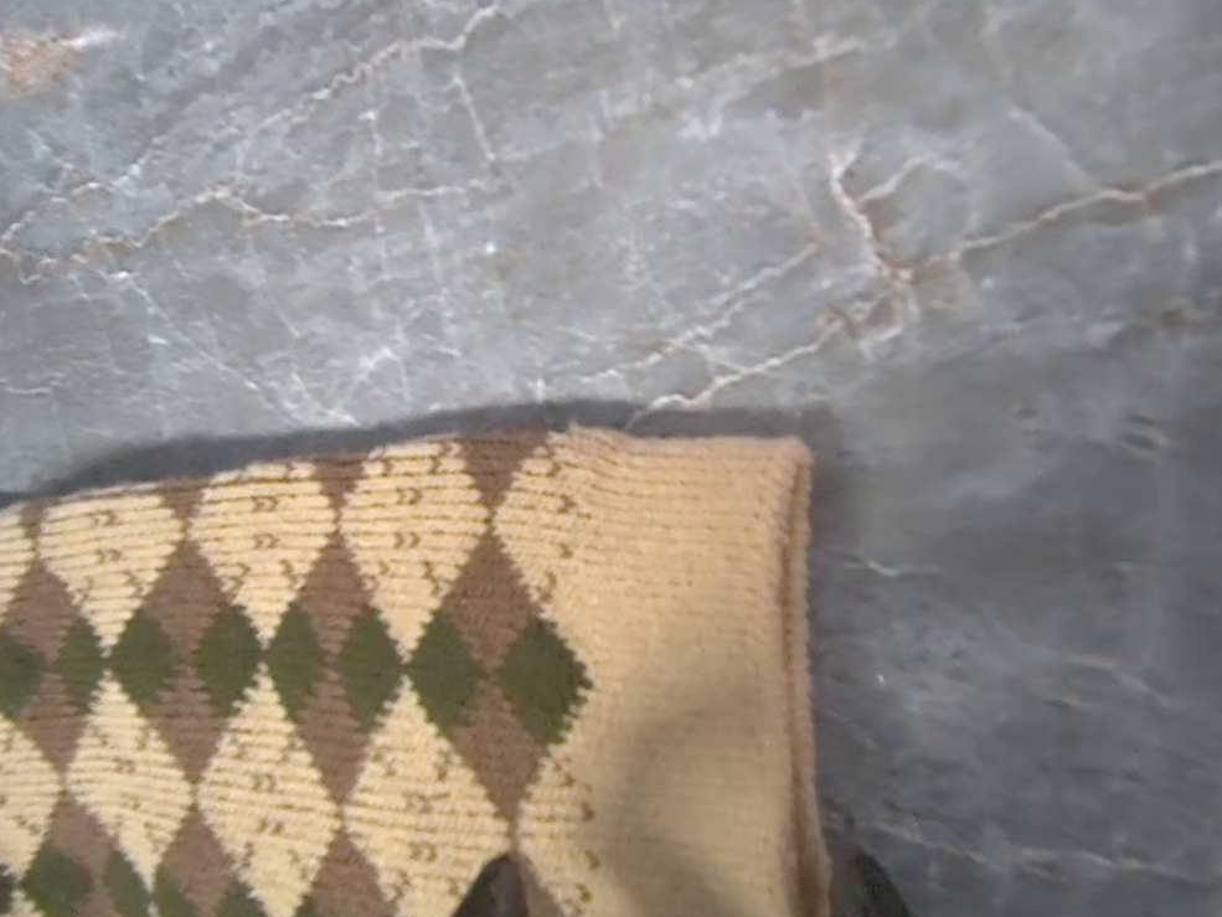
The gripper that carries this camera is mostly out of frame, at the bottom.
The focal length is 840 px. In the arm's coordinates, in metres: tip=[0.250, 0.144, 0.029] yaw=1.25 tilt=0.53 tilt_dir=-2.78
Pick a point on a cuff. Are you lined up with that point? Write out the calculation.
Cuff: at (699, 696)
Where the gripper would land: (701, 870)
Error right in the picture ≈ -0.001 m
Error up in the picture ≈ 0.020 m
Picture right, in the arm's axes = (cos(yaw), sin(yaw)) = (cos(1.25), sin(1.25)) = (0.315, 0.949)
Picture up, in the arm's axes = (-sin(yaw), cos(yaw)) = (-0.949, 0.315)
Move = error right × picture right + error up × picture up = -0.001 × (0.315, 0.949) + 0.020 × (-0.949, 0.315) = (-0.019, 0.005) m
Goal = tip + move = (0.250, 0.144) + (-0.019, 0.005) = (0.231, 0.149) m
Length of the move = √((-0.019)² + 0.005²) = 0.01965 m
Lined up (within 0.02 m)? 0.01965 < 0.02, so yes
